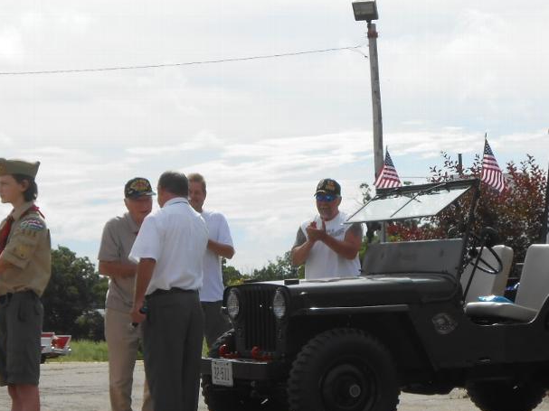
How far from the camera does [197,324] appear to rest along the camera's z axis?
7.74 m

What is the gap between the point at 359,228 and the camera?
10.1 metres

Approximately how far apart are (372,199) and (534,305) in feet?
5.13

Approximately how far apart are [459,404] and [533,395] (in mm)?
1124

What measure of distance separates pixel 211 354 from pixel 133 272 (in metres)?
1.25

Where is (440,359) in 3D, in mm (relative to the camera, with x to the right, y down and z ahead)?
(1191, 1101, 9060)

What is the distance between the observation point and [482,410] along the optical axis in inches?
426

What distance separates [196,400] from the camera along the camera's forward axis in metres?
7.81

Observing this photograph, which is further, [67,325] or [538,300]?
[67,325]

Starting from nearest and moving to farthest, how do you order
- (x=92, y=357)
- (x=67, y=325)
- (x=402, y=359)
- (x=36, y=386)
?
(x=36, y=386) < (x=402, y=359) < (x=92, y=357) < (x=67, y=325)

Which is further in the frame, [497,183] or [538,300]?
[497,183]

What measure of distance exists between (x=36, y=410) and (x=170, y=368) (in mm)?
888

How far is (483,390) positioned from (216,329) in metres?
2.43

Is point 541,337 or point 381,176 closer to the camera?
point 541,337

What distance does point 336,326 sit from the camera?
29.3ft

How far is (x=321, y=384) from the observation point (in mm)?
8538

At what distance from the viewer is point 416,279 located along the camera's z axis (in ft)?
30.5

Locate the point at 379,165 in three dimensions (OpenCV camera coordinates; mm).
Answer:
(1838, -697, 22174)

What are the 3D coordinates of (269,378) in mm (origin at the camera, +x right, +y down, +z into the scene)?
(-31, 1185, 8666)

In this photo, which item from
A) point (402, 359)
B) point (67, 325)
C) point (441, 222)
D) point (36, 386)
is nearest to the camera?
point (36, 386)

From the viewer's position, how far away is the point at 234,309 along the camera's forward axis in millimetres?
9375

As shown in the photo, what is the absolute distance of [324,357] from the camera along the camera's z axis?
8500 mm

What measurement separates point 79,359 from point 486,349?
21.1m
